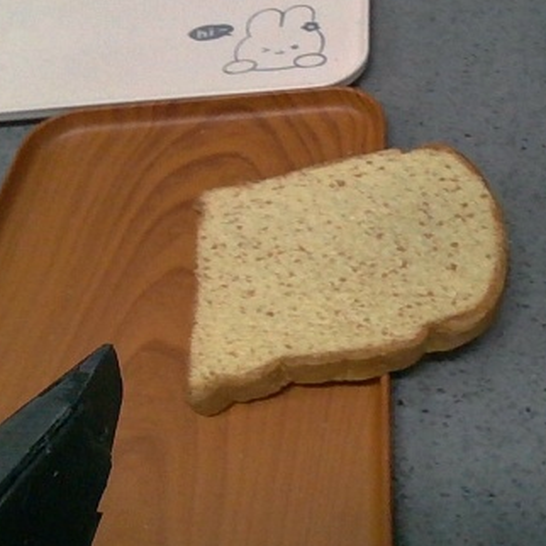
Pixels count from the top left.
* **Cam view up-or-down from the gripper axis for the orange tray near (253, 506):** down
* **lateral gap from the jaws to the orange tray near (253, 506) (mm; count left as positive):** 37
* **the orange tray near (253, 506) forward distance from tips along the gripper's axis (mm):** 89
